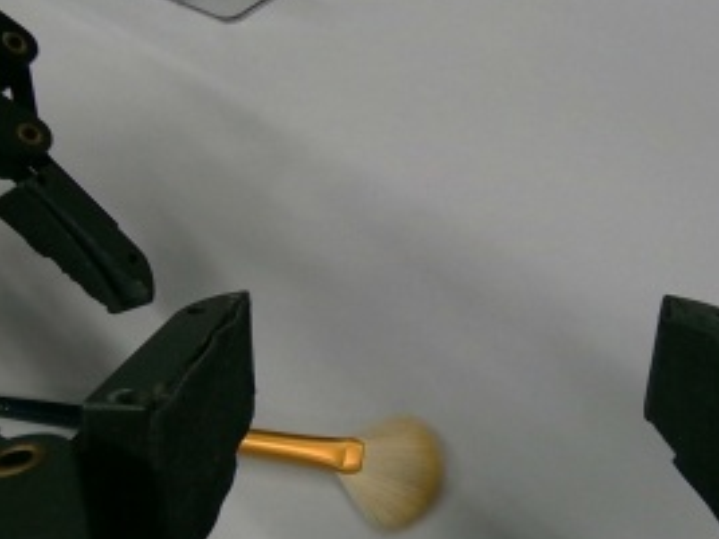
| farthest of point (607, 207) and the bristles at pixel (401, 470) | point (607, 207) |
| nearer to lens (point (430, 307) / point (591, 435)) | point (591, 435) |
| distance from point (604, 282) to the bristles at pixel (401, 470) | 3.4 inches |
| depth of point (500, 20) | 10.8 inches |
